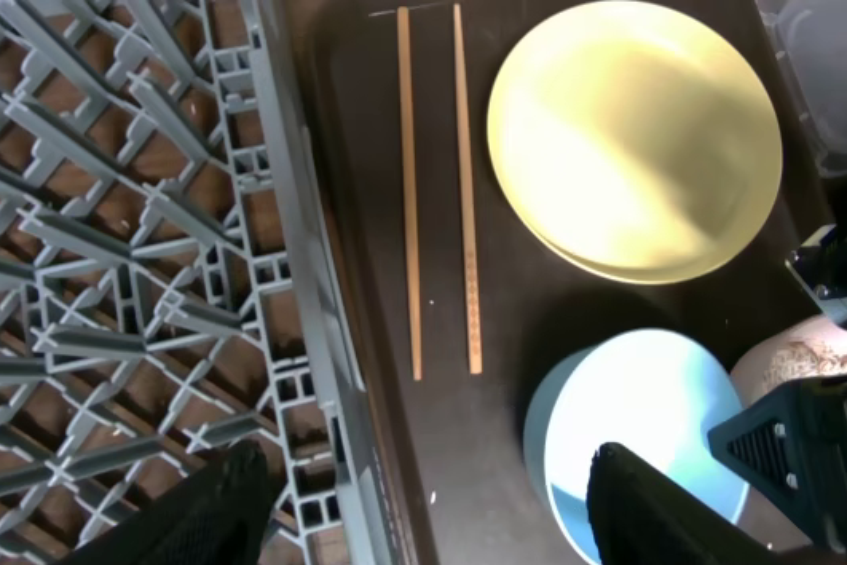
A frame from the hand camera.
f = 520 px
Query: The yellow plate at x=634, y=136 relative to the end effector axis, up/down, as seen from the wrist camera (inches)?
Result: Up by 0.5 in
Query: Which way should the end effector shift to line up with the yellow plate, left or right?
Result: Right
Query: does the gripper need to shift right to line up with the light blue bowl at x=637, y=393
Answer yes or no.
Result: Yes
Query: How far does the hand need to go straight ahead to be even with the light blue bowl (inches)?
Result: Roughly 6.0 in
Query: How far away along the pointing direction is the yellow plate from the gripper fingertips (inches)?
Result: Roughly 10.8 in
